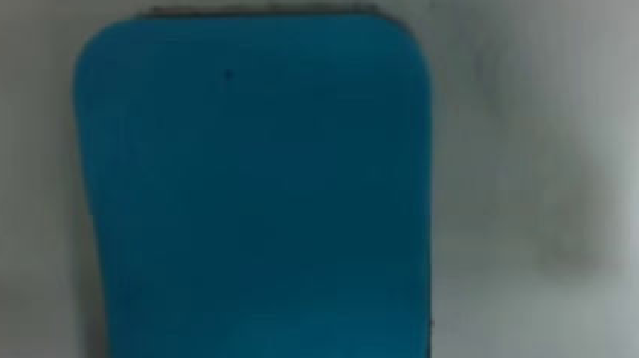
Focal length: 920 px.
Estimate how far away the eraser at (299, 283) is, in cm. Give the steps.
True size ~ 5.0 cm
Endpoints: (102, 283), (429, 283)
Size in pixels = 429 - 102 = 327 px
Distance = focal length * true size / size in pixels = 920 * 5.0 / 327 = 14.1 cm
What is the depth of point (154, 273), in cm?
14.0
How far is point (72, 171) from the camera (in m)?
0.16
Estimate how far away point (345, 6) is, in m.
0.14
